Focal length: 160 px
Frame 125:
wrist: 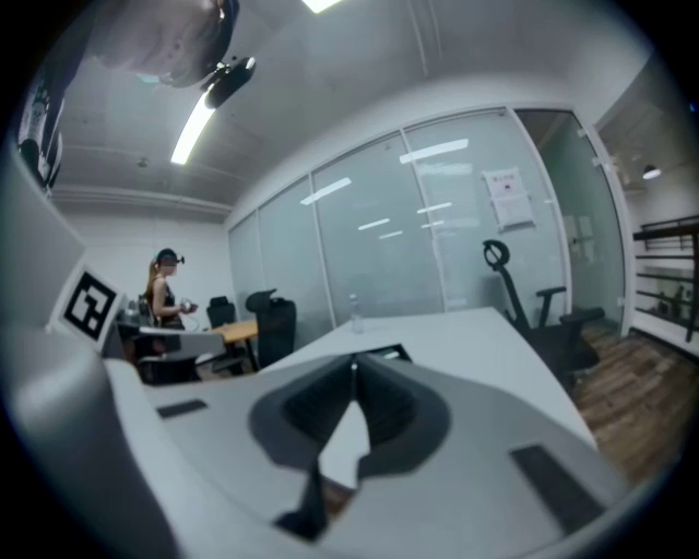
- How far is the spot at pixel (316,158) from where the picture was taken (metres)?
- Roughly 1.72 meters.
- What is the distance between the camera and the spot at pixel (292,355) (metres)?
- Roughly 0.75 meters.
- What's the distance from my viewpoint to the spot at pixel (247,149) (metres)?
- Roughly 2.13 meters.
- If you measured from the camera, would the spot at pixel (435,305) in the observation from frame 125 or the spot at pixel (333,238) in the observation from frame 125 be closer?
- The spot at pixel (435,305) in the observation from frame 125.
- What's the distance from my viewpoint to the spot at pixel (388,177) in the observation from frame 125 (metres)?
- Roughly 1.35 meters.
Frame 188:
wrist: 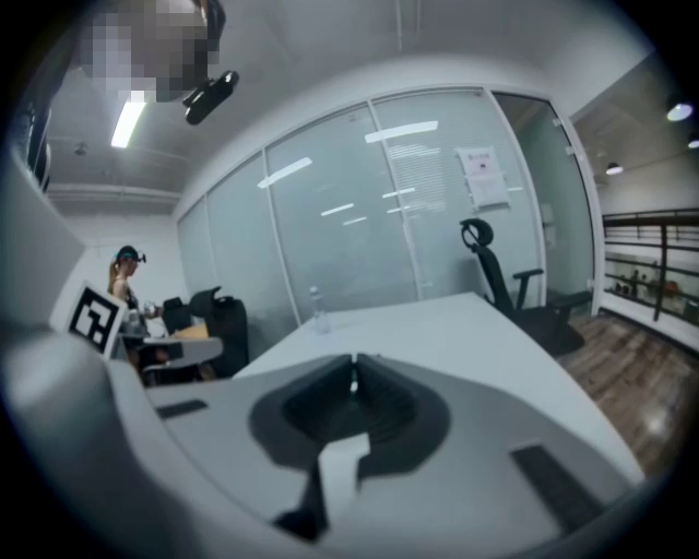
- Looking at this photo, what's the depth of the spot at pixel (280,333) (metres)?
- Roughly 1.59 meters.
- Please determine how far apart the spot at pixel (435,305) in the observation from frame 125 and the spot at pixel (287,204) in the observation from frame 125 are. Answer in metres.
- Roughly 2.04 meters.
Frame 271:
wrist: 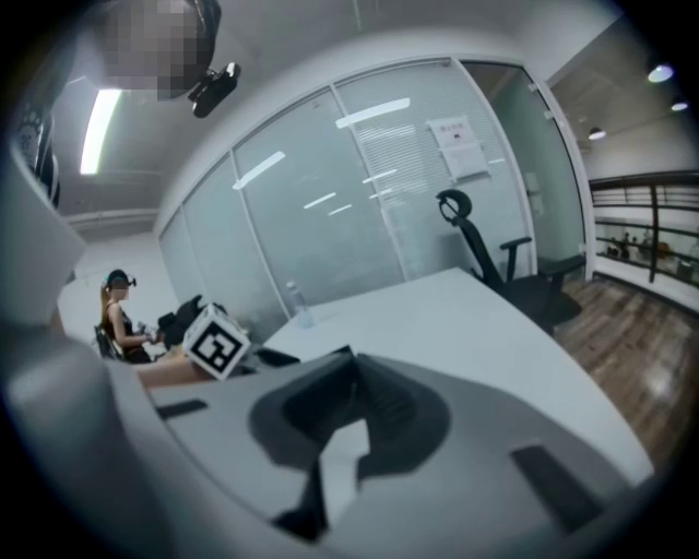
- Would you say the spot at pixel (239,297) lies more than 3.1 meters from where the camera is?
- No.
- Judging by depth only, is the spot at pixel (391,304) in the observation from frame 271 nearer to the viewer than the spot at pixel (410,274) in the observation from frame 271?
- Yes.
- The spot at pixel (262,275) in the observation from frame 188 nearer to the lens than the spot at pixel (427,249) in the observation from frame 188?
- No.
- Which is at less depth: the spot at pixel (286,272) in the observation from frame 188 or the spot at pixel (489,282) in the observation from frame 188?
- The spot at pixel (489,282) in the observation from frame 188.
